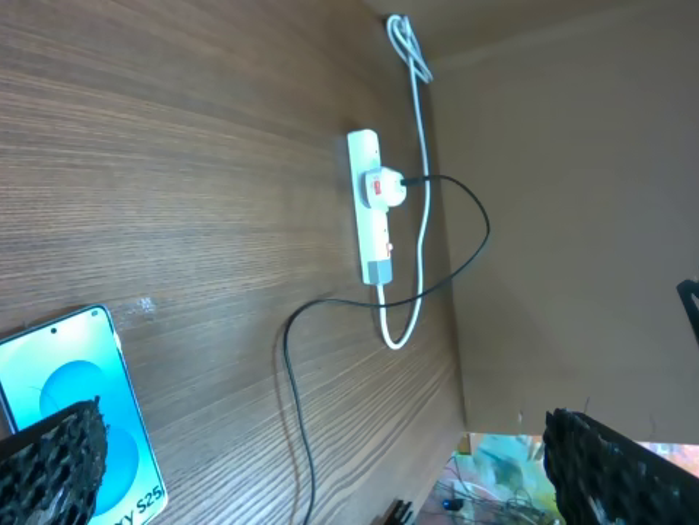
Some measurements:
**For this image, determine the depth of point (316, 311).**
approximately 51.7 cm

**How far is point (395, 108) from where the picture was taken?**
approximately 79.1 cm

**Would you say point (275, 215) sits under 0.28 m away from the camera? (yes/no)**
no

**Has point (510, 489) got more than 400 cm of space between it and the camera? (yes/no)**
no

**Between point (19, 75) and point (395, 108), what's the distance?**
approximately 61.2 cm

